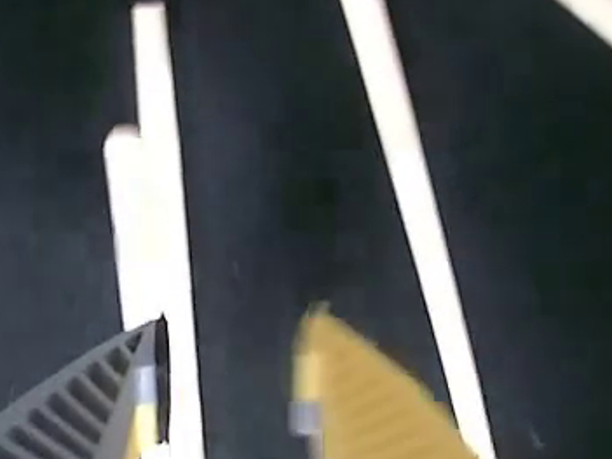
**Question:** Tell me how far it is between the spot at pixel (x=133, y=150) and the spot at pixel (x=410, y=72).
a) 3 centimetres b) 5 centimetres c) 13 centimetres d) 8 centimetres
**Answer:** b) 5 centimetres

**Question:** Tell me how far it is between the spot at pixel (x=543, y=351) and the spot at pixel (x=387, y=381).
a) 10 centimetres b) 6 centimetres c) 4 centimetres d) 2 centimetres
**Answer:** b) 6 centimetres

**Question:** Tell me how far it is between the spot at pixel (x=91, y=63) and the spot at pixel (x=448, y=58).
a) 6 centimetres b) 2 centimetres c) 3 centimetres d) 10 centimetres
**Answer:** a) 6 centimetres

**Question:** Does the spot at pixel (x=164, y=95) appear closer to the camera than the spot at pixel (x=543, y=351) in this picture?
a) No b) Yes
**Answer:** b) Yes

